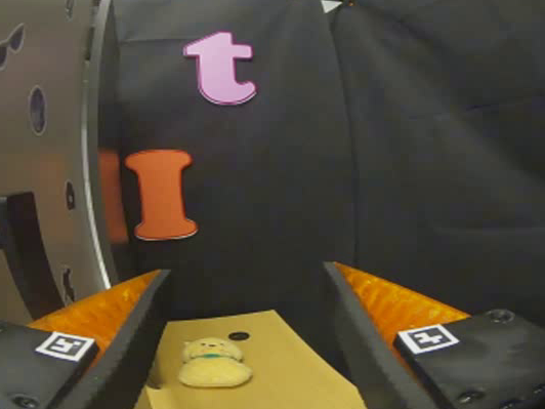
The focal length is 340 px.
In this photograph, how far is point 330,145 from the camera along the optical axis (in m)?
1.010

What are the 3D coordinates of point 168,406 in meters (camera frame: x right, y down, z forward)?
(-0.183, 0.458, 0.514)

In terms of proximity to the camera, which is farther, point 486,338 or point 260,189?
point 260,189

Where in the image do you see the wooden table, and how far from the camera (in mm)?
(297,401), 532 mm

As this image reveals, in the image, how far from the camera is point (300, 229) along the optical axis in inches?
39.51

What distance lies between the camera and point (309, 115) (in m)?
0.986

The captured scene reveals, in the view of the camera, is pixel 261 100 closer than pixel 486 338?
No

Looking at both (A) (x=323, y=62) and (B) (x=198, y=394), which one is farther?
(A) (x=323, y=62)

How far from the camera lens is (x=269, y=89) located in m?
0.935

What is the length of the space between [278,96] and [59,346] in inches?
38.00

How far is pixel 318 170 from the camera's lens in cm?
100.4

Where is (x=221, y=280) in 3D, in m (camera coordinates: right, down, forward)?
(-0.142, 0.255, 0.947)

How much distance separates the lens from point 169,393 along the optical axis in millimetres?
556

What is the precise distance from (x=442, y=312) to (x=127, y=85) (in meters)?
0.932

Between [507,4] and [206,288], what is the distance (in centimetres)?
119.1

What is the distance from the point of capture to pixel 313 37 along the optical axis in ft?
3.200

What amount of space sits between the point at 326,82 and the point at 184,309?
0.909m

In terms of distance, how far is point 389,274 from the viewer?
1034mm
